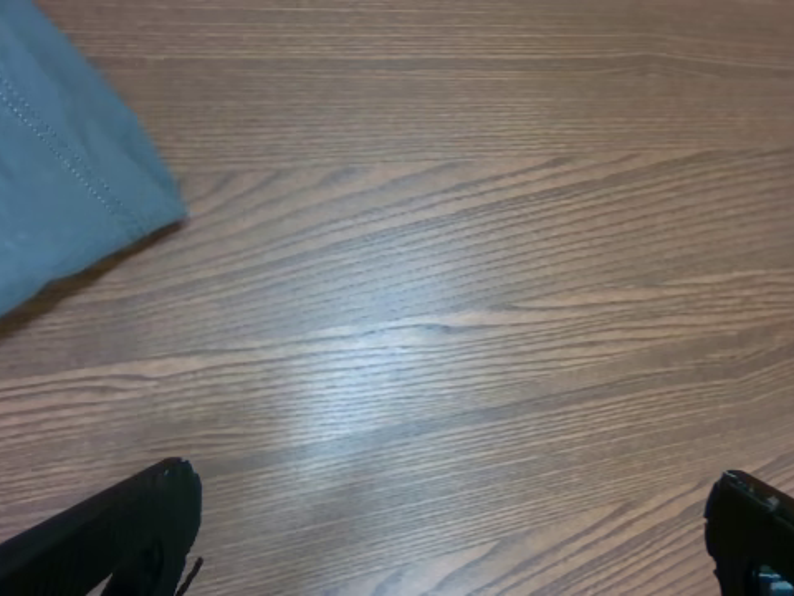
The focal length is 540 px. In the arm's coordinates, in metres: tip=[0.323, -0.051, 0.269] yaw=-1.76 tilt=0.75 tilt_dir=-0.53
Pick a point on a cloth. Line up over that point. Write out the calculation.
Cloth: pixel (48, 179)
Going straight down, the gripper lands at: (329, 447)
Error right in the picture ~ -0.162 m
Error up in the picture ~ 0.139 m
Picture right, in the arm's axes = (cos(yaw), sin(yaw)) = (cos(-1.76), sin(-1.76)) = (-0.188, -0.982)
Picture up, in the arm's axes = (-sin(yaw), cos(yaw)) = (0.982, -0.188)
Move = error right * picture right + error up * picture up = -0.162 * (-0.188, -0.982) + 0.139 * (0.982, -0.188) = (0.167, 0.133) m
Goal = tip + move = (0.323, -0.051) + (0.167, 0.133) = (0.490, 0.082) m
Length of the move = sqrt(0.167**2 + 0.133**2) = 0.213 m
Lined up before moving (within 0.02 m)? 0.213 >= 0.02, so no
